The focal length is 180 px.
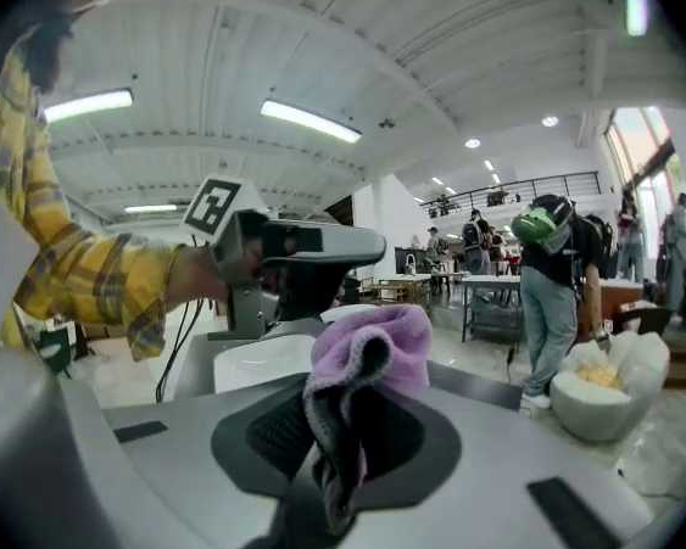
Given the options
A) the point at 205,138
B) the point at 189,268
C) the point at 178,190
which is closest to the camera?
the point at 189,268

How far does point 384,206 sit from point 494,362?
113.23 inches

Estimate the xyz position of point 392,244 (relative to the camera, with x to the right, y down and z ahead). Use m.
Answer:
(0.956, -0.587, 3.450)

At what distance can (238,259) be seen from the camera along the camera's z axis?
0.437 feet

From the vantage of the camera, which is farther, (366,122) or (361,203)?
(361,203)

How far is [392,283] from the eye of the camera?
2.821 m

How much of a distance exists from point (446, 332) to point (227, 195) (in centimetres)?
277.9

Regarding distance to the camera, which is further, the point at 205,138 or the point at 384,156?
the point at 384,156

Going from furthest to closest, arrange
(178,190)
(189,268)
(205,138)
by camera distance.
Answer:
(178,190) > (205,138) > (189,268)

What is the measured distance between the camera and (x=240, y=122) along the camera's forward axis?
1799 millimetres

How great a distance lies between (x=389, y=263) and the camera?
3.283m

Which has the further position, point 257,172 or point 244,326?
point 257,172

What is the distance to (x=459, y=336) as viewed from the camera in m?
2.097

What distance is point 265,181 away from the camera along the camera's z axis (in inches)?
140.68

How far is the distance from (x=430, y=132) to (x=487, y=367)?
3141 millimetres

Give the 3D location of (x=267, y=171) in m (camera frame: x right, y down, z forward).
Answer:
(-1.437, -2.005, 3.143)

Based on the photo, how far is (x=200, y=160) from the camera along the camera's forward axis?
2312 mm

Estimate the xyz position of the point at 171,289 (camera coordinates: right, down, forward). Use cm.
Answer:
(-16.6, 1.2, 13.8)

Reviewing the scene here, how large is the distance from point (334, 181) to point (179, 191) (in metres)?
3.397

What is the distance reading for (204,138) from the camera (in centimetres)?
184.4

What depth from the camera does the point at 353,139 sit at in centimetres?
205.2

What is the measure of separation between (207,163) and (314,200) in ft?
8.953

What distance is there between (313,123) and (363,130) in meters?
0.953
